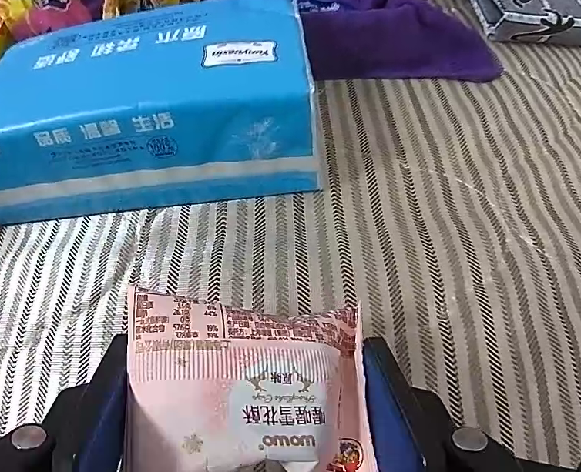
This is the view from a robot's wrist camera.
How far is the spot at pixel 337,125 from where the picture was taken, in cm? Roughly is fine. Close to 22 cm.
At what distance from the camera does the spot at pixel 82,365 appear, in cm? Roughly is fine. 16 cm from the camera.
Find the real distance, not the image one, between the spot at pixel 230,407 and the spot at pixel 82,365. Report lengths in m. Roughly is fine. That's roughly 0.09 m.
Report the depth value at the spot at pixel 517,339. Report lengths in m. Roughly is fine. That's 0.15 m.
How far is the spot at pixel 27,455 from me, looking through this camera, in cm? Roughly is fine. 7 cm or so.
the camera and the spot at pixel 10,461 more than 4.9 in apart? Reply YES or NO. NO
